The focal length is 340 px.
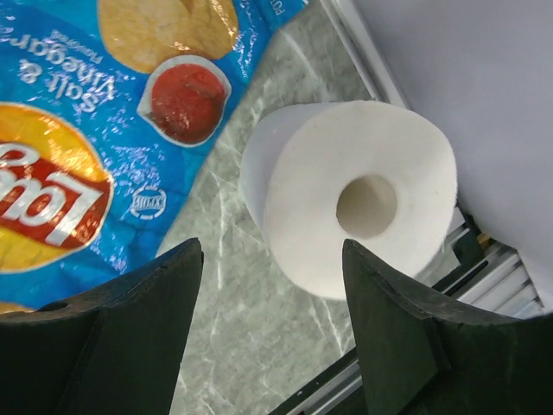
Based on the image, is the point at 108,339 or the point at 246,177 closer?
the point at 108,339

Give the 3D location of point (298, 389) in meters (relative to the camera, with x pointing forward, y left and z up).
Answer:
(0.331, -0.015, -0.180)

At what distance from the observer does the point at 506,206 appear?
31.0 cm

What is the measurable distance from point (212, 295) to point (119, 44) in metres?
0.193

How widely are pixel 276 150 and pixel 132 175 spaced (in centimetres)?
10.6

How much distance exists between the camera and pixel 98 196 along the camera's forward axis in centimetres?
21.6

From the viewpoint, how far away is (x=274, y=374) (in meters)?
0.319

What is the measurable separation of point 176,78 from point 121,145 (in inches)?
2.15

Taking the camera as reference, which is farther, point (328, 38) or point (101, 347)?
point (328, 38)

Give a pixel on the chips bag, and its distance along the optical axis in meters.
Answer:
(79,156), 0.209 meters

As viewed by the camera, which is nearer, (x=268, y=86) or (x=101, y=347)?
(x=101, y=347)

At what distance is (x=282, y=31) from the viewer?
0.794 feet

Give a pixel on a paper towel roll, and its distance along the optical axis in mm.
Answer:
(363, 199), 188 mm

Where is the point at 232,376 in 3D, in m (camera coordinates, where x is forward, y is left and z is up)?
(0.308, 0.047, -0.156)

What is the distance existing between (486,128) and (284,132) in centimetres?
18.2

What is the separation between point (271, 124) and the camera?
0.724ft

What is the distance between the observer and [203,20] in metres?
0.206

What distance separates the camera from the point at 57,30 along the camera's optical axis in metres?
0.185

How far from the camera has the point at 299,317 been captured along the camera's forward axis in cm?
30.9
